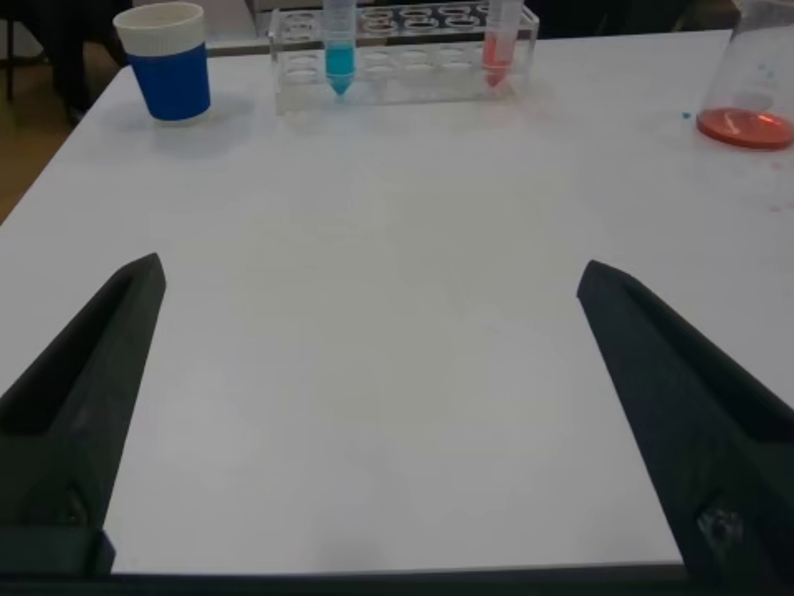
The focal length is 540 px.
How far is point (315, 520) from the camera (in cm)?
22.4
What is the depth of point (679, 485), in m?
0.091
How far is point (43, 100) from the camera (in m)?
2.404
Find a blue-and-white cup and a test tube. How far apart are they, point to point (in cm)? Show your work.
Blue-and-white cup: pixel (174, 81), depth ≈ 47.1 cm
Test tube: pixel (336, 48), depth ≈ 48.1 cm
Difference across the image ≈ 14.8 cm
Depth difference = 48.1 - 47.1 = 1.0 cm
Distance = sqrt(difference across the image^2 + depth difference^2) = sqrt(14.8^2 + 1.0^2) = 14.8 cm
